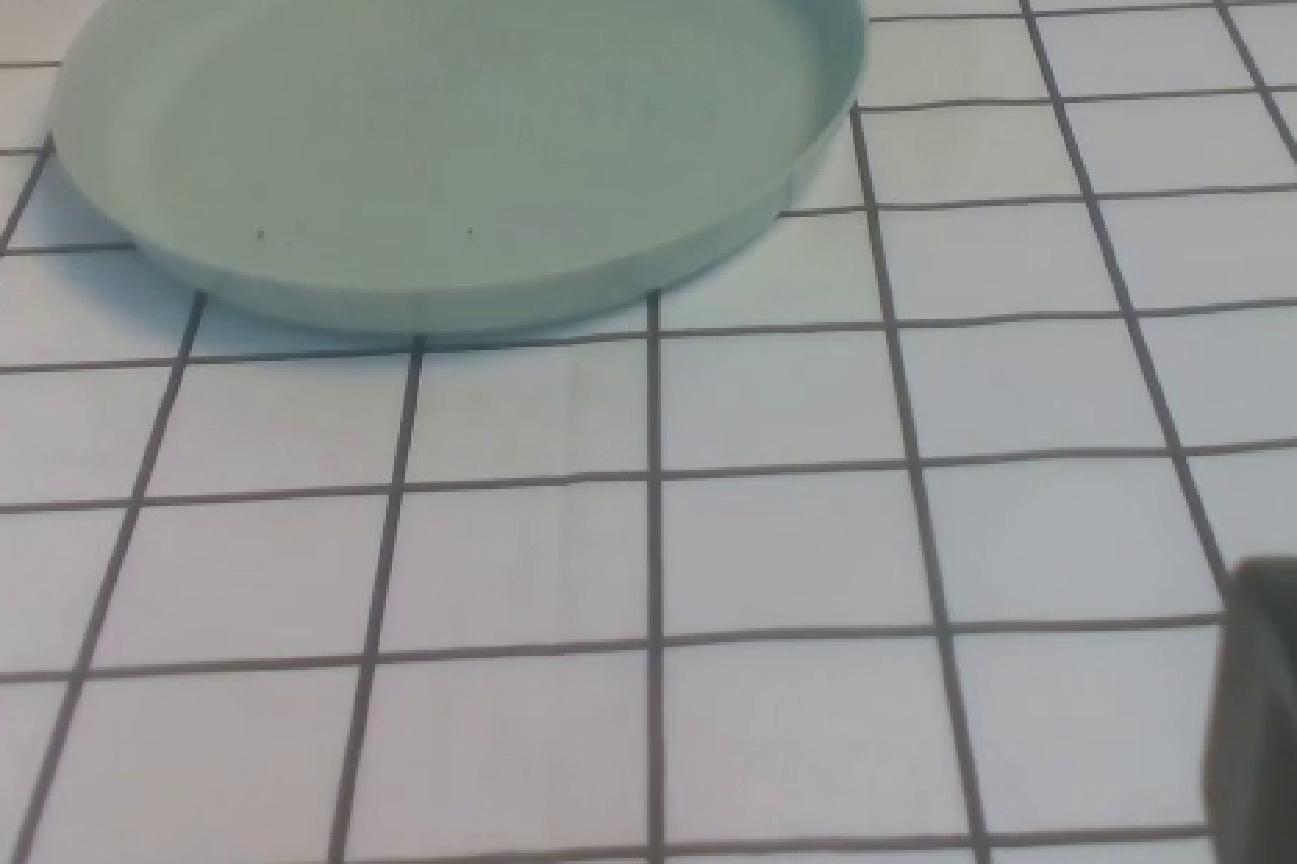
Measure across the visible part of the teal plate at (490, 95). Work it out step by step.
Real size ≈ 19.0 cm
Edge pixels: (54, 134), (859, 67)
Apparent size = √((859 - 54)² + (134 - 67)²) = 808 px
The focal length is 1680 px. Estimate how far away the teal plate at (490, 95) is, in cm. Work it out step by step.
Depth = focal length × real size / apparent size = 1680 × 19.0 / 808 = 39.5 cm
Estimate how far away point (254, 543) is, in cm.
31.9
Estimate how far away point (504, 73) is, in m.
0.432
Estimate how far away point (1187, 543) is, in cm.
31.2
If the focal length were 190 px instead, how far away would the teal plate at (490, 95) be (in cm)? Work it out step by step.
Depth = focal length × real size / apparent size = 190 × 19.0 / 808 = 4.5 cm
